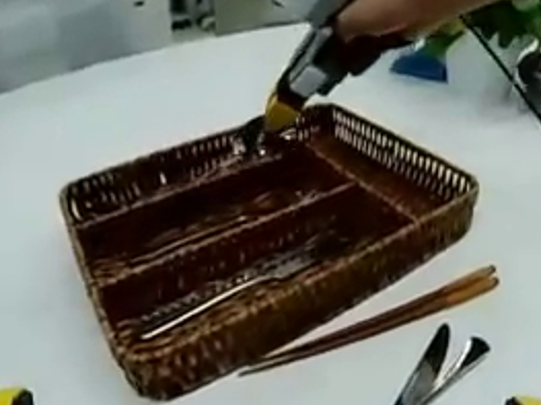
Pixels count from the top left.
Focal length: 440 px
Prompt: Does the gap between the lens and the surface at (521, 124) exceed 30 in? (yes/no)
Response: no

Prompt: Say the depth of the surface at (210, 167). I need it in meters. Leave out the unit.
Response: 0.498

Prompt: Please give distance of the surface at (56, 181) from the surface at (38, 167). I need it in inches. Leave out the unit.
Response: 2.5

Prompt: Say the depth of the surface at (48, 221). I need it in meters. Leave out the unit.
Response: 0.440

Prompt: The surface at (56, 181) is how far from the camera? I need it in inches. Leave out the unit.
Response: 20.1

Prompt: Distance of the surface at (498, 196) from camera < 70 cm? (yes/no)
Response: yes

